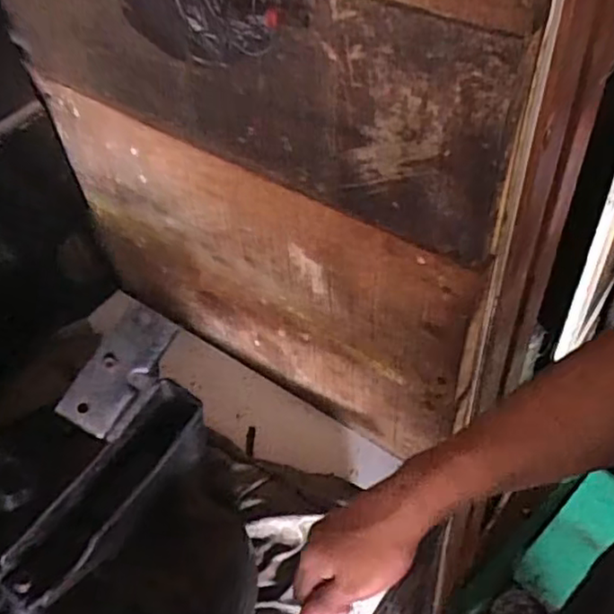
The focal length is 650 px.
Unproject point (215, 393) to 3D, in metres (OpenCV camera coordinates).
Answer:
(-0.117, 0.111, 0.832)

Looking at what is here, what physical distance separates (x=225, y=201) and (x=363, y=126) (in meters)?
0.22

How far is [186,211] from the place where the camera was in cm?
69.1

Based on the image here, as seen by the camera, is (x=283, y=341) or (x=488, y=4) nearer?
(x=488, y=4)

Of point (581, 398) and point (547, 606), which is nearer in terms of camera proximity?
point (581, 398)

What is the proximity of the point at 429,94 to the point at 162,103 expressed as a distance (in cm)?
27.7

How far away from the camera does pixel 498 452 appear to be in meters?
0.43

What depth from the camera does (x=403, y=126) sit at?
42.8cm

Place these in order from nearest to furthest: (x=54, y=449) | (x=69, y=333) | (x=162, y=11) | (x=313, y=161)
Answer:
(x=162, y=11) < (x=313, y=161) < (x=54, y=449) < (x=69, y=333)

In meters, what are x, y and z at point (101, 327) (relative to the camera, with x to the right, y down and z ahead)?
(-0.273, 0.027, 0.865)

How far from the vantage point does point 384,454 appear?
0.77 metres

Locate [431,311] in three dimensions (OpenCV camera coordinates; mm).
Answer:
(104, 3, 543)

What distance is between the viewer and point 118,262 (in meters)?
0.90

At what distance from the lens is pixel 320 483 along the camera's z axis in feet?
2.32

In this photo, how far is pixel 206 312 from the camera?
33.04 inches

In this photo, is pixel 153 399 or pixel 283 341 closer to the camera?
pixel 153 399

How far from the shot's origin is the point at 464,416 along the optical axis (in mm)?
636

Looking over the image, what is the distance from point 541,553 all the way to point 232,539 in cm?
73.3

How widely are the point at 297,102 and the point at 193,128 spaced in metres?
0.14

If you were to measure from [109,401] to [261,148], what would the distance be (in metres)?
0.24

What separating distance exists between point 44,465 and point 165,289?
33.2cm

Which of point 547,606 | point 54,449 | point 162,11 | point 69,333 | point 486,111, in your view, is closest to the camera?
point 486,111

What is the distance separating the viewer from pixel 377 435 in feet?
2.52
